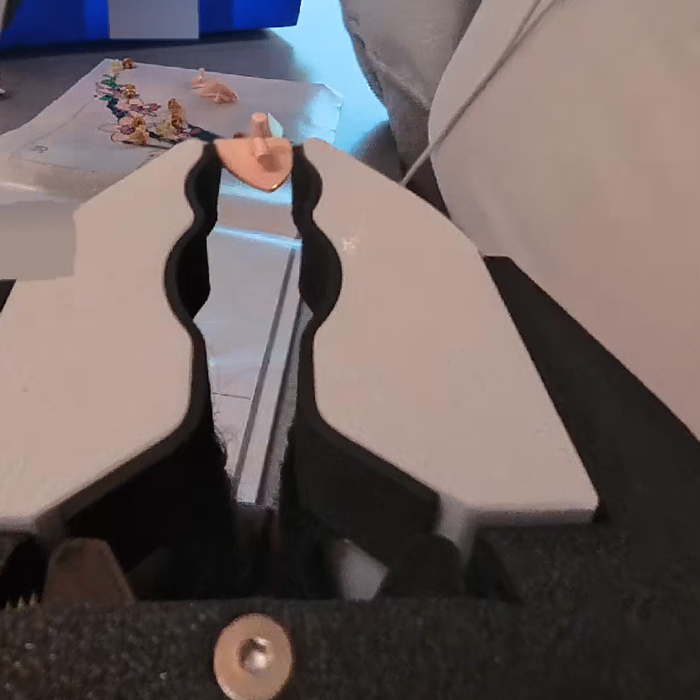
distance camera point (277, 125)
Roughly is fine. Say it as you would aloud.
Thirty-eight centimetres
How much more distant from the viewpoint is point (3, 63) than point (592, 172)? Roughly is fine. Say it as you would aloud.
Nineteen centimetres
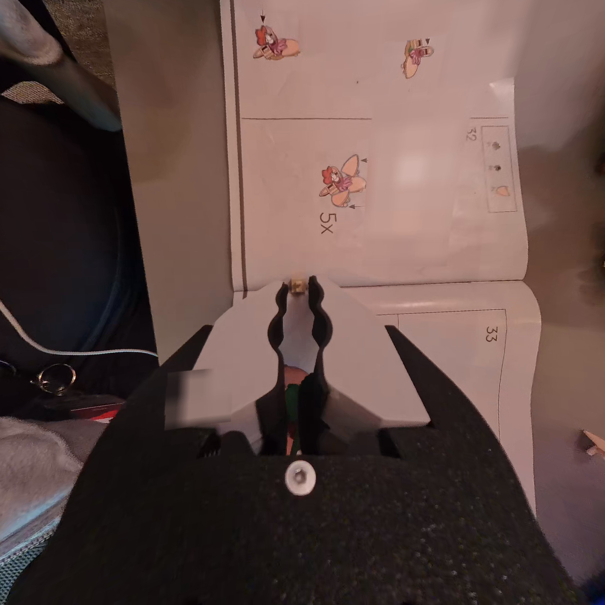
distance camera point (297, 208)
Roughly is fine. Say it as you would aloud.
Fifteen centimetres
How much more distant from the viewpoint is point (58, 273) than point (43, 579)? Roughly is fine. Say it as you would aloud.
Fifteen centimetres
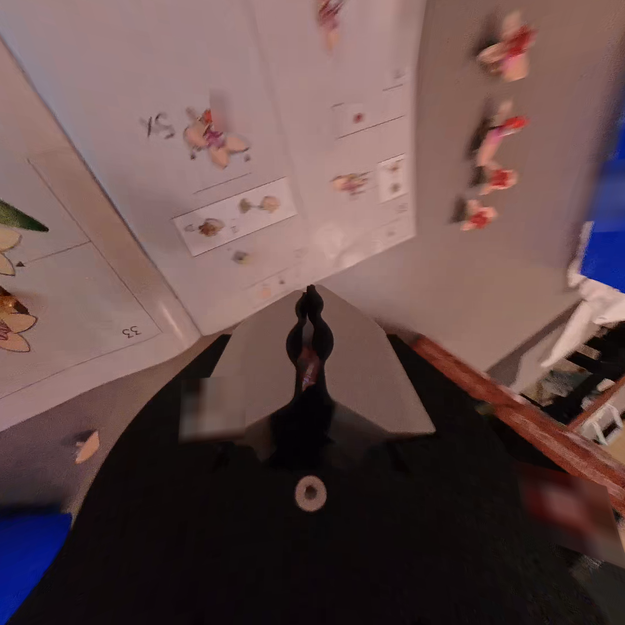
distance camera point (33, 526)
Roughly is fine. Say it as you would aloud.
Nineteen centimetres
